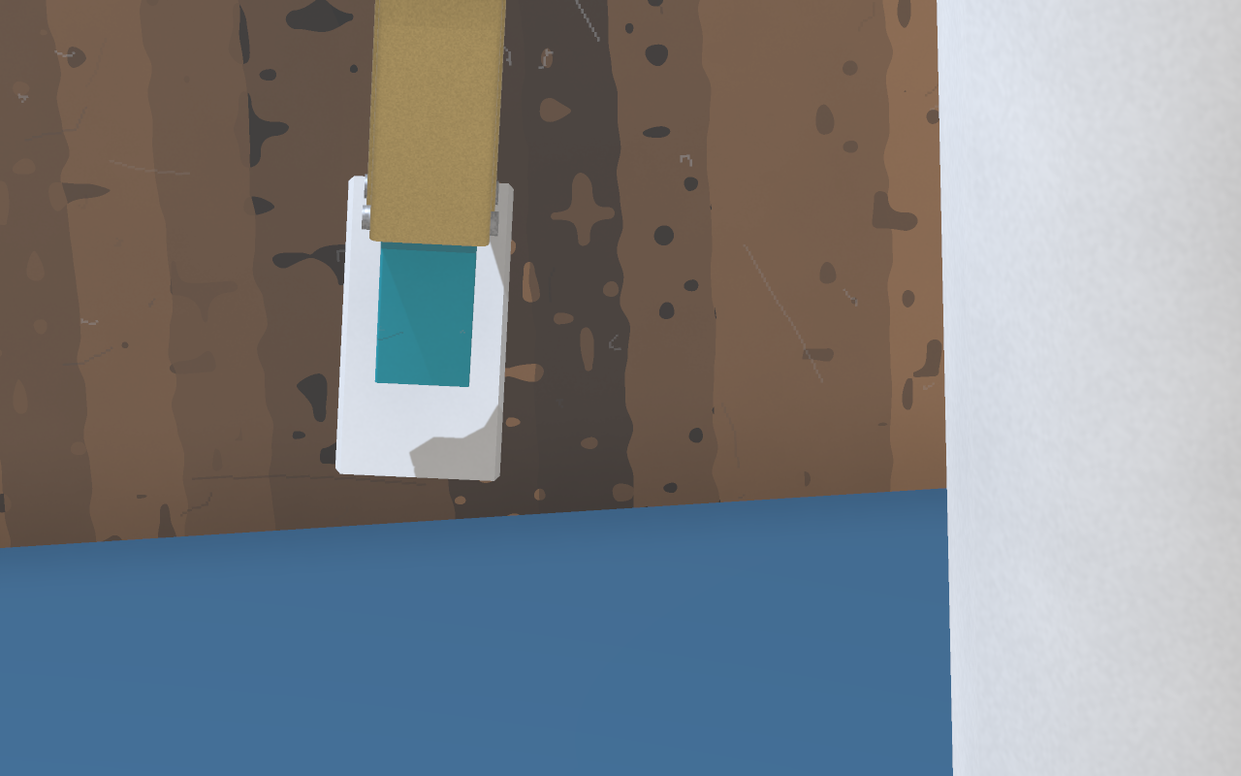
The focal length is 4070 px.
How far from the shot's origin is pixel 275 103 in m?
1.245

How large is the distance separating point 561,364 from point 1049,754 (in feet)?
3.098

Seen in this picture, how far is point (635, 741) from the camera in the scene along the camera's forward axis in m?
1.142

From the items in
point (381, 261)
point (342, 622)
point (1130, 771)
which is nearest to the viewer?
point (1130, 771)

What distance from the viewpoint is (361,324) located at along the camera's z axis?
0.792 m

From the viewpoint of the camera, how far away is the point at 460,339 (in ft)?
2.534

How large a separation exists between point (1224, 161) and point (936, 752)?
82.6cm

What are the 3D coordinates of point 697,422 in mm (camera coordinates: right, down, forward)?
(24, 11, 1293)

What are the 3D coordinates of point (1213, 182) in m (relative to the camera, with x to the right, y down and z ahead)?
(0.046, -0.016, 0.314)

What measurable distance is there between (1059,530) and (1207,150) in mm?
37

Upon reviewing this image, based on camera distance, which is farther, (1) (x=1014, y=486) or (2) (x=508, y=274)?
(2) (x=508, y=274)

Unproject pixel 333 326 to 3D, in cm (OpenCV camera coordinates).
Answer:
(-9.0, -1.9, 127.2)

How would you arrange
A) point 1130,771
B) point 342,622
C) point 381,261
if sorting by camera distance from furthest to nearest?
point 342,622 > point 381,261 > point 1130,771

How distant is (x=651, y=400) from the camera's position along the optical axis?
1.289m

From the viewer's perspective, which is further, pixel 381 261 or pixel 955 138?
pixel 381 261

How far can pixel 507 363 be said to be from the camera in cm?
128.1

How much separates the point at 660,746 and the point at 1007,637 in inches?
31.52

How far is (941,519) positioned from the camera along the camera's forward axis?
1284 millimetres

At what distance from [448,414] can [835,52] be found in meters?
0.483

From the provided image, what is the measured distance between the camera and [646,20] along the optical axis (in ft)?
4.085

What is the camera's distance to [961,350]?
0.344m
